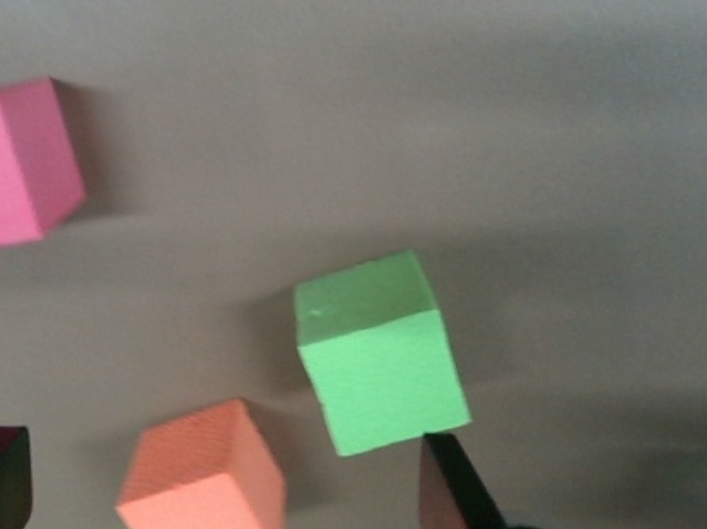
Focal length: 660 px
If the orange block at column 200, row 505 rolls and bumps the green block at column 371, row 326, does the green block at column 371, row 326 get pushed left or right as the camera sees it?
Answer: Right.
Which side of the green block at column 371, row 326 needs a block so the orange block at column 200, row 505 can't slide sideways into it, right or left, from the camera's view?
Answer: Left.
